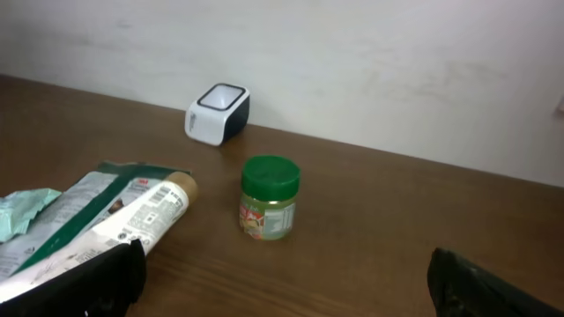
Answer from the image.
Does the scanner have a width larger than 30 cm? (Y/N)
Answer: N.
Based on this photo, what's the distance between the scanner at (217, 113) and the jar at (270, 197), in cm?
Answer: 27.7 cm.
